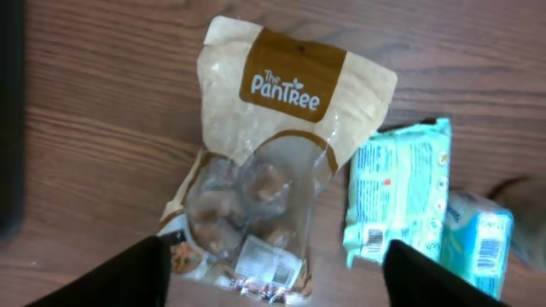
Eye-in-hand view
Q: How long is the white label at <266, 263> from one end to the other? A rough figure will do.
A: 2 inches
